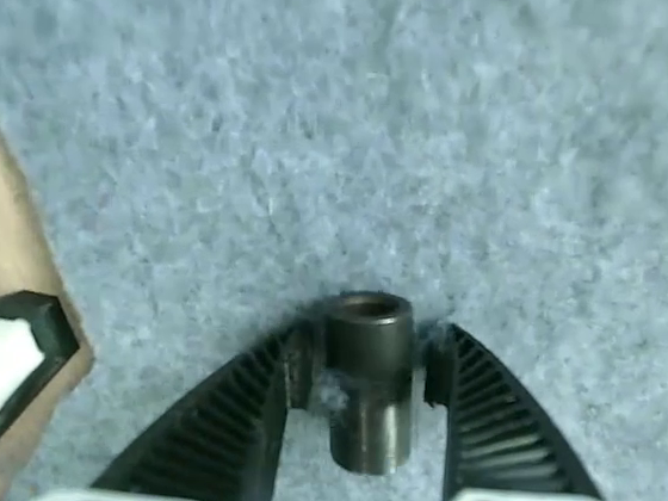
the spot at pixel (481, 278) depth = 11.8cm
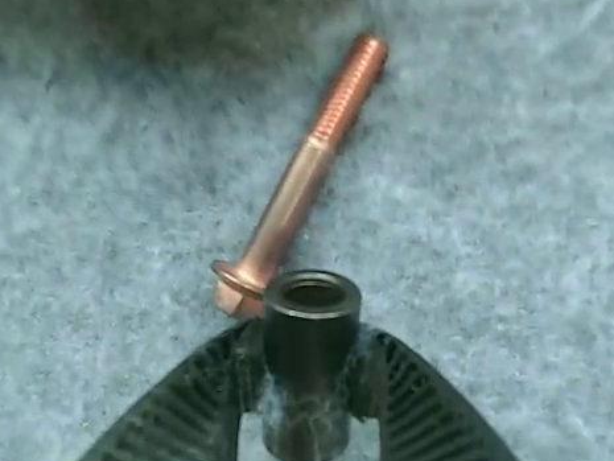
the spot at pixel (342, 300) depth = 11.3cm
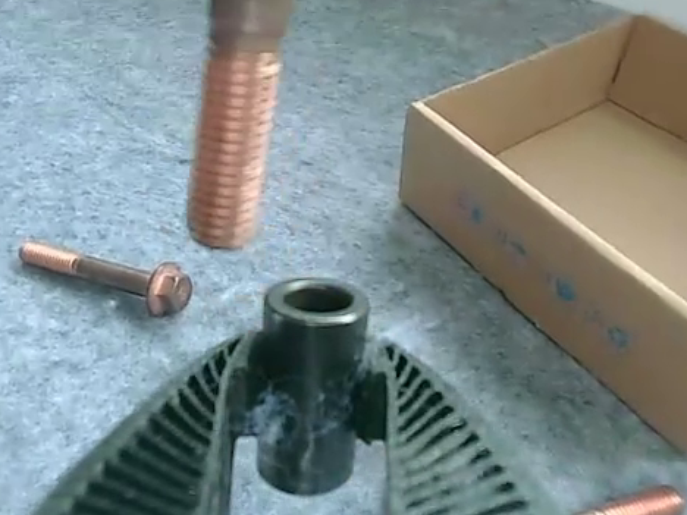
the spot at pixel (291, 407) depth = 11.3cm
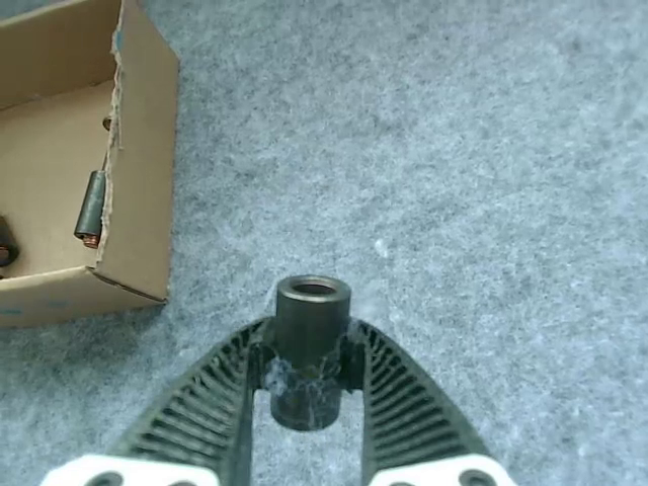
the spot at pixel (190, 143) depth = 25.2cm
